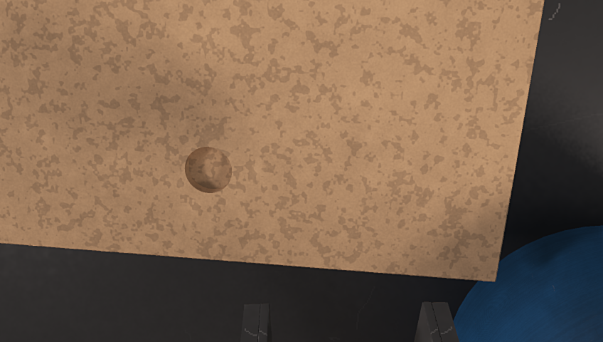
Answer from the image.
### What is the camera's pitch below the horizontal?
74°

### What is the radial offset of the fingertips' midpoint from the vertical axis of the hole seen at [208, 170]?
5 cm

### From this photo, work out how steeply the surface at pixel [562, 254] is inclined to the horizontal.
82°

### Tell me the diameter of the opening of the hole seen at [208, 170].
2 cm

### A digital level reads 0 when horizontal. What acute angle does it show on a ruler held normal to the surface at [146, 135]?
90°

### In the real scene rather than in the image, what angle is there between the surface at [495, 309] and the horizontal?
83°

